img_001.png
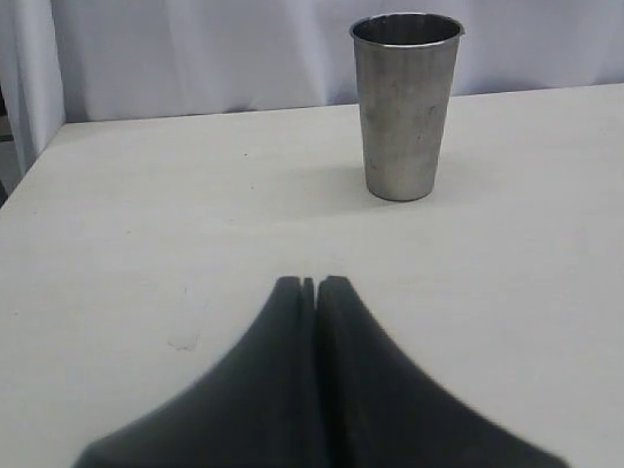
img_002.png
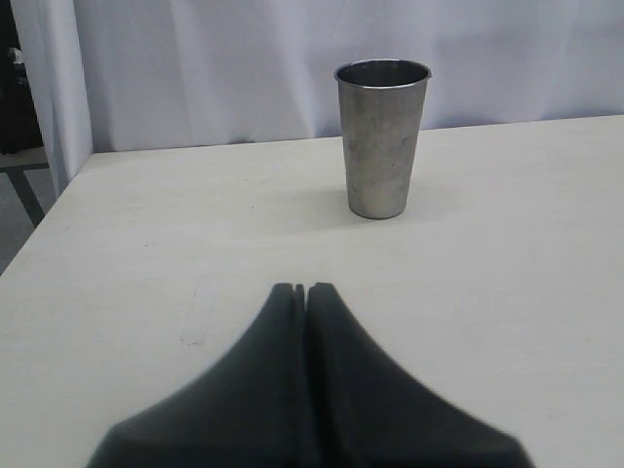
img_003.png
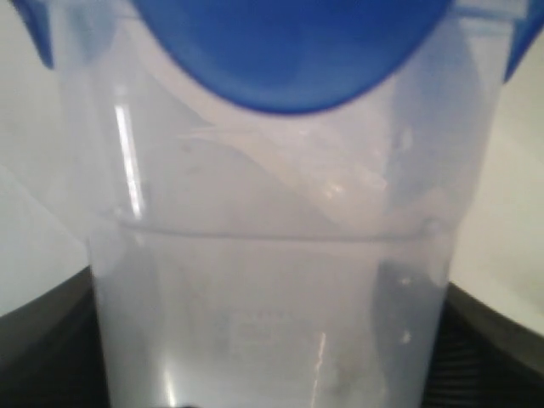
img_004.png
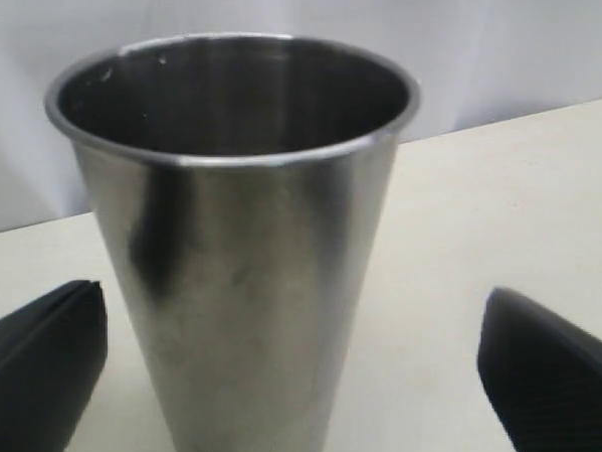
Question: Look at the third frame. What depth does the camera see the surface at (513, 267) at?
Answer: 30.9 centimeters

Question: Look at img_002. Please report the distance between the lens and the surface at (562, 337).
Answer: 35.0 centimeters

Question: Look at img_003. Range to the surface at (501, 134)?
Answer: 19.8 centimeters

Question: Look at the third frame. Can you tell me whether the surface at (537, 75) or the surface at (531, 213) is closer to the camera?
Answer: the surface at (537, 75)

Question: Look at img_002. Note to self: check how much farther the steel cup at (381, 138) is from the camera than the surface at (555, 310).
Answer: 6.7 centimeters

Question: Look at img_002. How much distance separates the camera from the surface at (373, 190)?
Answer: 47.5 centimeters

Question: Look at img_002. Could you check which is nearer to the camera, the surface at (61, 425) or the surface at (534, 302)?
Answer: the surface at (61, 425)

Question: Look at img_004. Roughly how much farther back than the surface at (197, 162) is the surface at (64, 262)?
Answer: 20.5 centimeters

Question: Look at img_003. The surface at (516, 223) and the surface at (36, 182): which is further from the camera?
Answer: the surface at (36, 182)

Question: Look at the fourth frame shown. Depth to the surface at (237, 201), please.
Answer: 9.9 centimeters

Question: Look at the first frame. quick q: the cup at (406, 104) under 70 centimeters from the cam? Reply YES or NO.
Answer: YES

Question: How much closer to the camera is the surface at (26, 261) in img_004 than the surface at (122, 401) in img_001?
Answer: 4.5 centimeters

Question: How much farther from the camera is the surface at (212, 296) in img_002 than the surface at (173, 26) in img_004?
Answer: 10.7 centimeters

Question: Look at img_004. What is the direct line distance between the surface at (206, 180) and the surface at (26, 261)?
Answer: 25.1 centimeters

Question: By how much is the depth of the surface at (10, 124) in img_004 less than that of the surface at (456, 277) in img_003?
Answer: 10.3 centimeters

